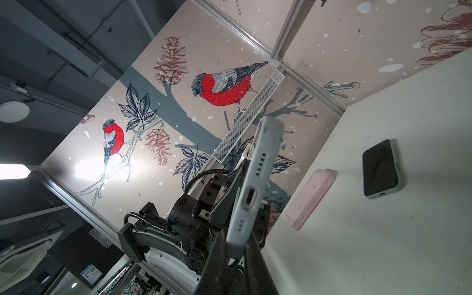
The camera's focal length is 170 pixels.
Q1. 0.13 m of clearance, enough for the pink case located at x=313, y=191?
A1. yep

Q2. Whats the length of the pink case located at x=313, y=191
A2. 0.199 m

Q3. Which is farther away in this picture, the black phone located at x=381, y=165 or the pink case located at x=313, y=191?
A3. the pink case

